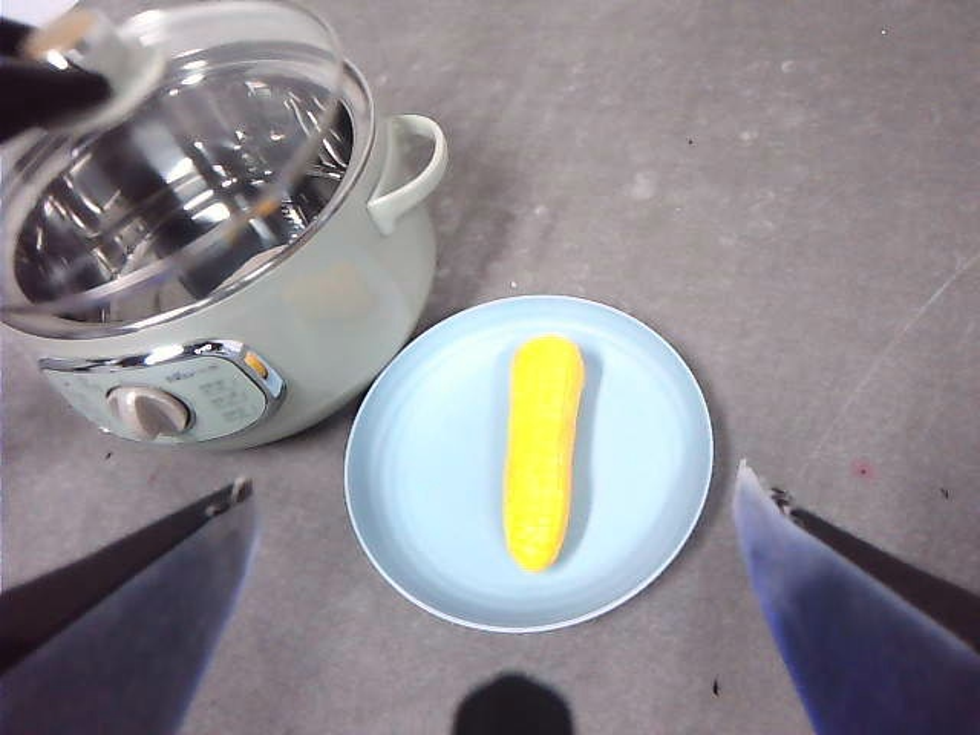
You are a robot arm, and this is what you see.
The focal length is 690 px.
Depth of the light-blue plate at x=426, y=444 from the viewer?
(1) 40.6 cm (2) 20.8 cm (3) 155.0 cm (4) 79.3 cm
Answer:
(1)
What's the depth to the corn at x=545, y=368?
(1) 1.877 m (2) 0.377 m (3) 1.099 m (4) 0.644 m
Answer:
(2)
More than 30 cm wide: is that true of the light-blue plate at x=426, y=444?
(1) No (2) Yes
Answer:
(1)
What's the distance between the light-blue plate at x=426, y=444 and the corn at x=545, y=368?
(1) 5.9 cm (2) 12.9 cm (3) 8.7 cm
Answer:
(3)
